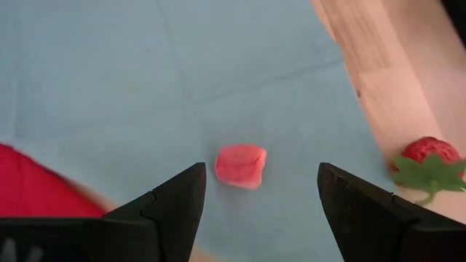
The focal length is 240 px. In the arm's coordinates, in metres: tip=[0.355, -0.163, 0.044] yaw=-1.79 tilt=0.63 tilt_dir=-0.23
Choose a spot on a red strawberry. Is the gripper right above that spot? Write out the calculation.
Red strawberry: pixel (429, 157)
Spot straight below the gripper: (253, 178)
Error right in the image ≈ 0.100 m
Error up in the image ≈ 0.012 m
Image right, in the arm's axes = (cos(yaw), sin(yaw)) = (cos(-1.79), sin(-1.79)) = (-0.217, -0.976)
Image up, in the arm's axes = (-sin(yaw), cos(yaw)) = (0.976, -0.217)
Move = error right · image right + error up · image up = 0.100 · (-0.217, -0.976) + 0.012 · (0.976, -0.217) = (-0.010, -0.100) m
New position = tip + move = (0.355, -0.163) + (-0.010, -0.100) = (0.345, -0.263) m
Distance to move = √((-0.010)² + (-0.100)²) = 0.100 m
Lined up (within 0.02 m)? 0.100 ≥ 0.02, so no
